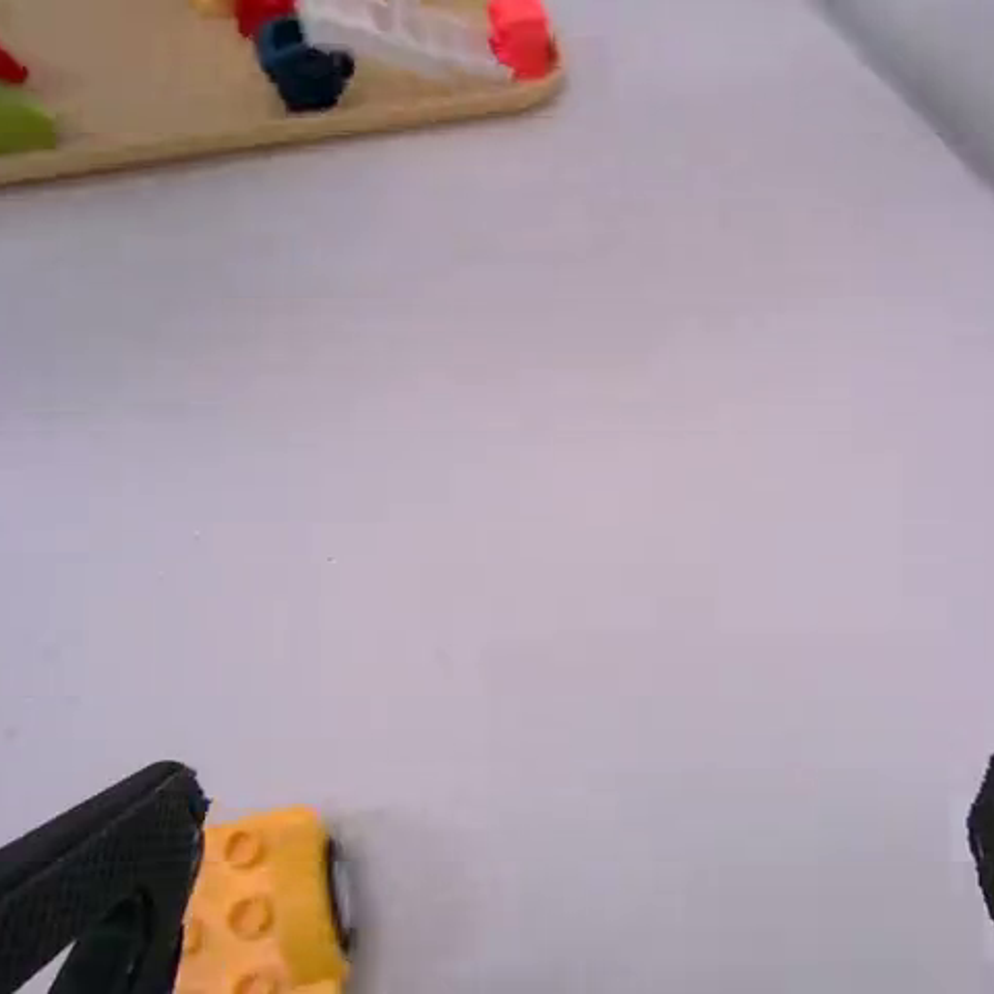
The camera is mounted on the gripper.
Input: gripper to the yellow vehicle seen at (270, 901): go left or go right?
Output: Left, judging by the image.
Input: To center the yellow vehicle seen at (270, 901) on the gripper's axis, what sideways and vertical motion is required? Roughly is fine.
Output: Move 0.08 m left and 0.09 m down.
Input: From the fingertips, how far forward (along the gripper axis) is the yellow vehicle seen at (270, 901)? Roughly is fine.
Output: Approx. 0.06 m.
